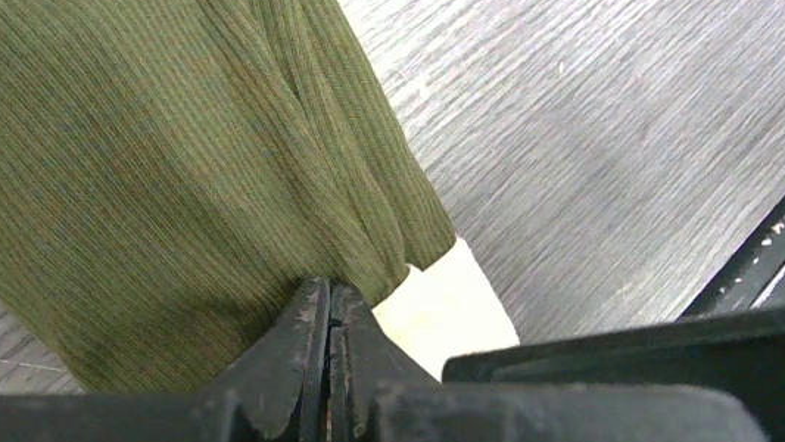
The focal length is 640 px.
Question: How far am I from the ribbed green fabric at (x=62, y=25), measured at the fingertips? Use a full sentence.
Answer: The ribbed green fabric at (x=62, y=25) lies roughly 3.1 inches from the fingertips.

